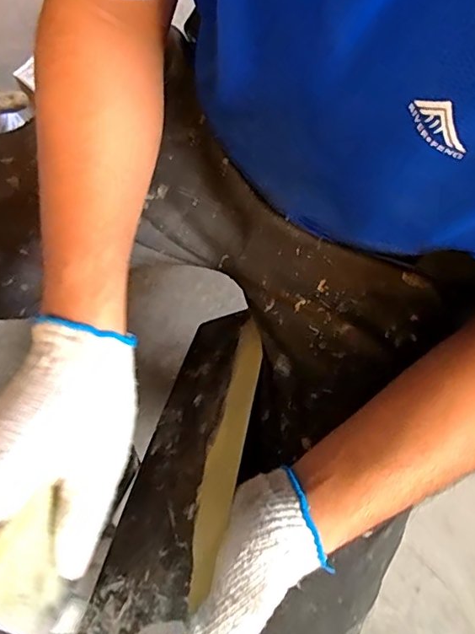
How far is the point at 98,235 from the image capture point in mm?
291

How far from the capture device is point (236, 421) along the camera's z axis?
1.217ft

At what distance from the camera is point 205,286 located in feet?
2.727

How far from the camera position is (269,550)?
0.884ft

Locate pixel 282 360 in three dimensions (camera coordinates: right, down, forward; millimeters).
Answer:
(37, 34, 404)

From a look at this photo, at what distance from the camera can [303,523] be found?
28.5cm

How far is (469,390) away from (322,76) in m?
0.201

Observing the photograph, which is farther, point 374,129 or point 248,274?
point 248,274

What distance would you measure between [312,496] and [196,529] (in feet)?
0.240

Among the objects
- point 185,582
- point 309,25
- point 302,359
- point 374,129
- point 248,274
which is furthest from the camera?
point 248,274

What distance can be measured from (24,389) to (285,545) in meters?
0.159

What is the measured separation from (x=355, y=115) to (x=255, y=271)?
200 millimetres

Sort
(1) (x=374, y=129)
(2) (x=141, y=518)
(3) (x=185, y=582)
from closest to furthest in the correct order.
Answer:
(1) (x=374, y=129) < (3) (x=185, y=582) < (2) (x=141, y=518)

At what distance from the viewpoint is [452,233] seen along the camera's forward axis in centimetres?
27.7

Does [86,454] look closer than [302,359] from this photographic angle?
Yes

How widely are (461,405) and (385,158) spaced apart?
5.99 inches

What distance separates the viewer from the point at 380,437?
30.8 cm

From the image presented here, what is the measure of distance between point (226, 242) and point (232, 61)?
0.540ft

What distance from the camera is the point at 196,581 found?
0.934 ft

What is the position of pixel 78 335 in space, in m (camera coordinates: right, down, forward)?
(-0.085, 0.009, 0.276)

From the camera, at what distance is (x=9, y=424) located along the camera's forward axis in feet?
0.835

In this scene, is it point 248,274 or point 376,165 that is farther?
point 248,274

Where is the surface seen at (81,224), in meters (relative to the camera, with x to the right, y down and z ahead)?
(-0.089, -0.053, 0.289)
